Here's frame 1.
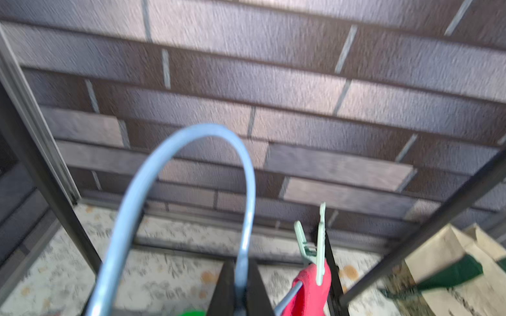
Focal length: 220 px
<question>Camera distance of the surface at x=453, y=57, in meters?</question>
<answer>0.401 m</answer>
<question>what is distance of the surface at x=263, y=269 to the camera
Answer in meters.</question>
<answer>0.605 m</answer>
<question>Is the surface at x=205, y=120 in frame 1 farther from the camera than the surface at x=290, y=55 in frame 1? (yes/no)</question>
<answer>yes</answer>
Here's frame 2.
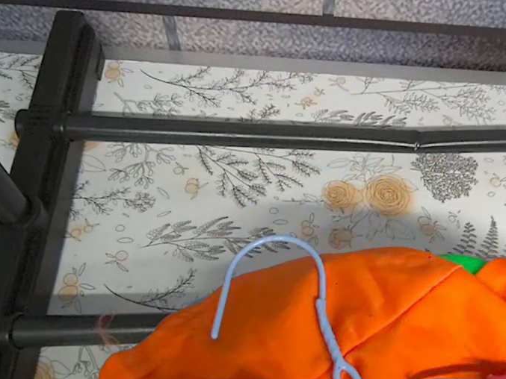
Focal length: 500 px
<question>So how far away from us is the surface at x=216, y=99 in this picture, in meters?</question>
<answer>0.477 m</answer>
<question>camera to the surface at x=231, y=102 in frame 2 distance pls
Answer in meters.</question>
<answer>0.474 m</answer>
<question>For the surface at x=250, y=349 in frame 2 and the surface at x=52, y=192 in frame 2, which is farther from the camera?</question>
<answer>the surface at x=52, y=192 in frame 2</answer>
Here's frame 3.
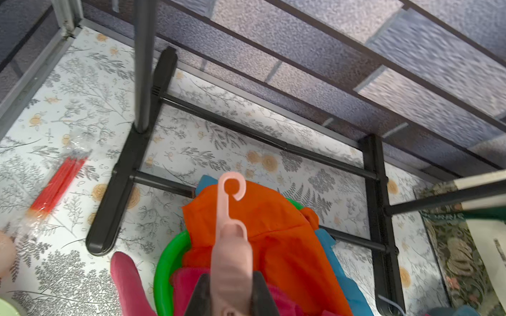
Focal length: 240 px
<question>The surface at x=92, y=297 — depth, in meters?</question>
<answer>0.331 m</answer>
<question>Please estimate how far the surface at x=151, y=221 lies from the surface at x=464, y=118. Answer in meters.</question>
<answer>0.703 m</answer>
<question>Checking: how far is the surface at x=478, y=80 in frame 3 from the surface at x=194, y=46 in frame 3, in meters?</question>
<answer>0.568 m</answer>
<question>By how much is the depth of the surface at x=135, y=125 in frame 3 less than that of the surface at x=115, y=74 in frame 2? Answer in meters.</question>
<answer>0.111 m</answer>
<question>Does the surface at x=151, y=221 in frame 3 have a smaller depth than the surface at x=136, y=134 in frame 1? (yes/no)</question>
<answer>yes</answer>
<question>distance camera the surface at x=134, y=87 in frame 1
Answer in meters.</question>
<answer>0.434 m</answer>
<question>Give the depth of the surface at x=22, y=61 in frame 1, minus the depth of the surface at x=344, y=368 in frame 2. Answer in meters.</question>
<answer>0.176 m</answer>
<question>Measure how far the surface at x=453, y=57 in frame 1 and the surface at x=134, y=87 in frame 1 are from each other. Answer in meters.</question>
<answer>0.596 m</answer>
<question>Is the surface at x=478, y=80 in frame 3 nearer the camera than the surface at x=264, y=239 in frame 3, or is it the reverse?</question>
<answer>the surface at x=264, y=239 in frame 3</answer>
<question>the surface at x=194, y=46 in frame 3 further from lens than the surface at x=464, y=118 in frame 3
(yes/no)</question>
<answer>no</answer>
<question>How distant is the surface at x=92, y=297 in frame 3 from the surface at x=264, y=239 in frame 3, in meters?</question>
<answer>0.258 m</answer>
